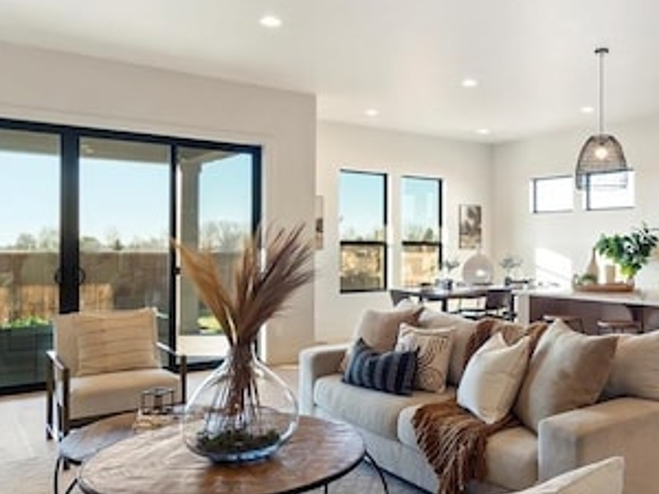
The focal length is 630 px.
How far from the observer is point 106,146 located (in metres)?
6.40

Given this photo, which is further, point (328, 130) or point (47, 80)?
point (328, 130)

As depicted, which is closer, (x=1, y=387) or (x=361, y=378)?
(x=361, y=378)

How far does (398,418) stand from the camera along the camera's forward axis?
3.27 metres

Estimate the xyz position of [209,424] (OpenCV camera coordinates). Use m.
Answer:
(-0.42, 0.66, 2.49)

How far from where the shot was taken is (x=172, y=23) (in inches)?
199

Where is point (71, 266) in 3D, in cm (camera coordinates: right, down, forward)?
(-221, 17, 621)

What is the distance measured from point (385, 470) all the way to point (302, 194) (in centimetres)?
405

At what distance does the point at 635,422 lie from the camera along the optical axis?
8.28 feet

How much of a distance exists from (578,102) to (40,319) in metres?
5.85

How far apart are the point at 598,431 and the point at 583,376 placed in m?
0.34

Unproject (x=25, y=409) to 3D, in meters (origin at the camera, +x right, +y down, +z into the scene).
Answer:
(-2.32, 1.28, 5.59)

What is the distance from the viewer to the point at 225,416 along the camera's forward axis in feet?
8.12

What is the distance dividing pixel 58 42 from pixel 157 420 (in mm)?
3892

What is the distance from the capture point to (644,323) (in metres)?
4.58

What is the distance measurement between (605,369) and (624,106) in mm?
5347

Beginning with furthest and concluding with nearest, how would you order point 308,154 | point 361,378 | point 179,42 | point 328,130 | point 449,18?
1. point 328,130
2. point 308,154
3. point 179,42
4. point 449,18
5. point 361,378

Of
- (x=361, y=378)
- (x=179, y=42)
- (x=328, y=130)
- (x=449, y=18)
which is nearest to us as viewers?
(x=361, y=378)

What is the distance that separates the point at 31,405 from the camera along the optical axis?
5.74m

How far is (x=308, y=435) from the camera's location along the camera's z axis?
2.75 metres

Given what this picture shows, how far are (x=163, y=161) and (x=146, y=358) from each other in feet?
8.27

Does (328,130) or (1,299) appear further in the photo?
(328,130)

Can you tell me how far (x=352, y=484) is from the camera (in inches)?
138
